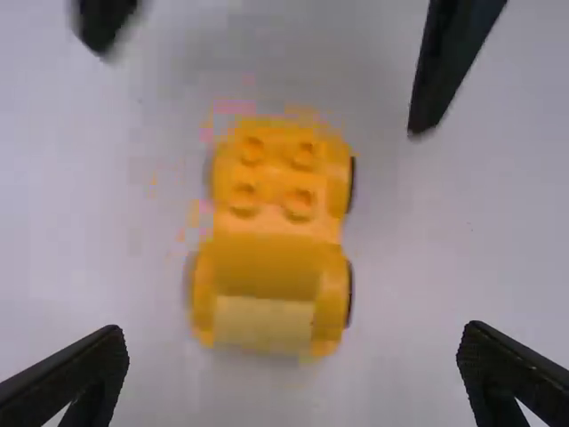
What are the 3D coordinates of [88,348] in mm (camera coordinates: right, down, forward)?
(-46, 30, 78)

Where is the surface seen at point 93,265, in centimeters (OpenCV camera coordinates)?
(-8.4, 2.1, 14.6)

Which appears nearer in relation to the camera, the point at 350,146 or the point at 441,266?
the point at 441,266

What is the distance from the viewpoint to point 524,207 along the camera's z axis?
16.2 cm

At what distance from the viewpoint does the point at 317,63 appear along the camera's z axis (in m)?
0.191

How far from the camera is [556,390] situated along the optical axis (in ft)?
0.202

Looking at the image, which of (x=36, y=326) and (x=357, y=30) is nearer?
(x=36, y=326)

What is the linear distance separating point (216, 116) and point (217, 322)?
109 mm

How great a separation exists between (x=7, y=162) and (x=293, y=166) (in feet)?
0.485

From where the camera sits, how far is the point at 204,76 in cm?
18.5

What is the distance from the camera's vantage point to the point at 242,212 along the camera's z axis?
101mm

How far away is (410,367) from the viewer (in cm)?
13.5

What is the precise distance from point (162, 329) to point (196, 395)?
2.8 cm

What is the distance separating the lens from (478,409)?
85 millimetres

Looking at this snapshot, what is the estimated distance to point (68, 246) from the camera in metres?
0.149

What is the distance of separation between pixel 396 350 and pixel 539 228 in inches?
3.52

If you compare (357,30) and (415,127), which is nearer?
(415,127)

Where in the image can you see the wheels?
[351, 288]
